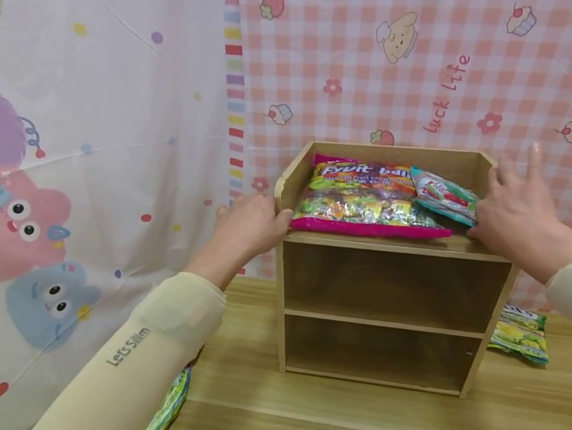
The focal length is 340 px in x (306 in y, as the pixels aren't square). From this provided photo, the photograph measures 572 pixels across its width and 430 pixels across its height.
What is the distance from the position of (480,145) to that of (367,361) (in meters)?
0.481

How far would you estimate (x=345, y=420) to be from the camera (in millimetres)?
532

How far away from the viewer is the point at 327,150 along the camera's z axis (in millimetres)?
657

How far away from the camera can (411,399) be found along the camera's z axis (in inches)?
21.78

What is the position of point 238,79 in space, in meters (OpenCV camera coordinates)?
(-0.084, -0.272, 0.636)

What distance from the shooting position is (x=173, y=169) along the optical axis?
2.464 feet

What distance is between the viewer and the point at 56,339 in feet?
1.977

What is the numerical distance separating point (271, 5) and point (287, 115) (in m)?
0.191

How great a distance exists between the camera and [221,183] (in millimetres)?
769

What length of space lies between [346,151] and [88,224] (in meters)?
0.492

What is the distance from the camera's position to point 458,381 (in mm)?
565

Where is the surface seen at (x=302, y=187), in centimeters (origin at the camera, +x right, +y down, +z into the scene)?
(2.8, -5.0, 56.8)

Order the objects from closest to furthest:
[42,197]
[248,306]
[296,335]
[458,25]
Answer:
1. [458,25]
2. [42,197]
3. [296,335]
4. [248,306]

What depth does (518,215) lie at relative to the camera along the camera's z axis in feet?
1.125

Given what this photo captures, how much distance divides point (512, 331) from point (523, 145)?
401 millimetres

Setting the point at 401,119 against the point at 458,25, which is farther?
the point at 401,119

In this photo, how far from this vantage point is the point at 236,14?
0.582 metres

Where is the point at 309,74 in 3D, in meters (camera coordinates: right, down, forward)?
(0.043, -0.276, 0.609)

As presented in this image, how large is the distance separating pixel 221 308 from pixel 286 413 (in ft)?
1.082

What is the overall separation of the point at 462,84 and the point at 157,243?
69.2 cm

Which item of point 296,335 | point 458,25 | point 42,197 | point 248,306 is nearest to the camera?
point 458,25

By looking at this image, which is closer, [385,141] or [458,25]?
[458,25]

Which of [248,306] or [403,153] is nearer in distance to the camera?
[403,153]
